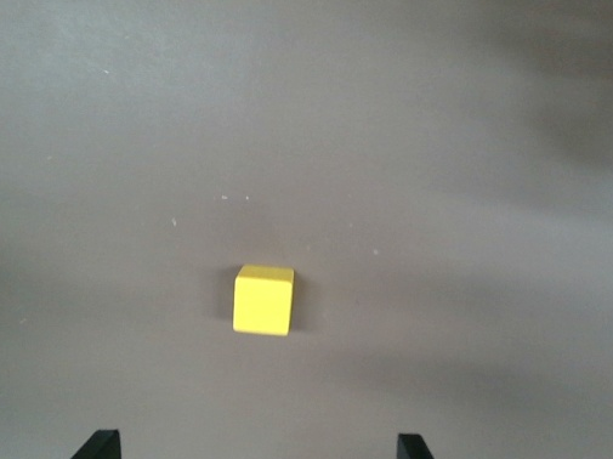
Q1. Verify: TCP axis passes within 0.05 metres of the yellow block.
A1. Yes

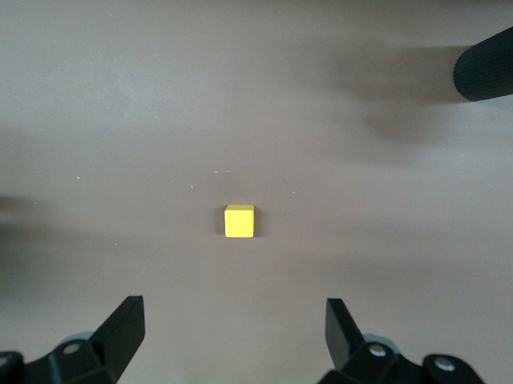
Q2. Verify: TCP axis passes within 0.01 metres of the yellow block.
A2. No

